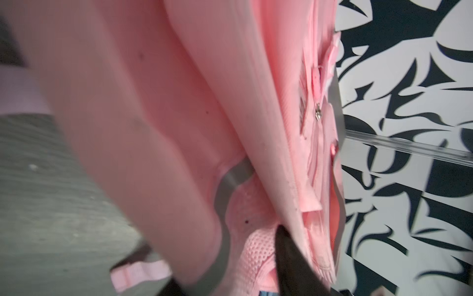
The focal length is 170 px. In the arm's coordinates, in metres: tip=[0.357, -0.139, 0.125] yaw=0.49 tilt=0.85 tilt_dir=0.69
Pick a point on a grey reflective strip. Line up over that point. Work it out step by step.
Grey reflective strip: at (207, 286)
Going straight down, the gripper lands at: (159, 173)
Gap right in the image ~ -0.027 m, after correcting for the viewing angle (in raw pixels, the point is right of the landing spot)
Gap up in the image ~ 0.000 m
Image right, in the arm's axes = (cos(yaw), sin(yaw)) = (cos(0.49), sin(0.49)) = (0.882, 0.471)
Image up, in the arm's axes = (-sin(yaw), cos(yaw)) = (-0.471, 0.882)
Move = gap right * image right + gap up * image up = -0.027 * (0.882, 0.471) + 0.000 * (-0.471, 0.882) = (-0.024, -0.013) m
Goal = tip + move = (0.357, -0.139) + (-0.024, -0.013) = (0.333, -0.152) m
Length of the move = sqrt((-0.024)**2 + (-0.013)**2) = 0.027 m
Lined up before the move (within 0.02 m)? 0.027 >= 0.02, so no
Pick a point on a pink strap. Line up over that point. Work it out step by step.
Pink strap: at (127, 275)
Going straight down, the gripper lands at: (159, 173)
Gap right in the image ~ -0.043 m
Gap up in the image ~ -0.089 m
Image right, in the arm's axes = (cos(yaw), sin(yaw)) = (cos(0.49), sin(0.49)) = (0.882, 0.471)
Image up, in the arm's axes = (-sin(yaw), cos(yaw)) = (-0.471, 0.882)
Move = gap right * image right + gap up * image up = -0.043 * (0.882, 0.471) + (-0.089) * (-0.471, 0.882) = (0.004, -0.099) m
Goal = tip + move = (0.357, -0.139) + (0.004, -0.099) = (0.361, -0.238) m
Length of the move = sqrt(0.004**2 + (-0.099)**2) = 0.099 m
Lined up before the move (within 0.02 m)? 0.099 >= 0.02, so no
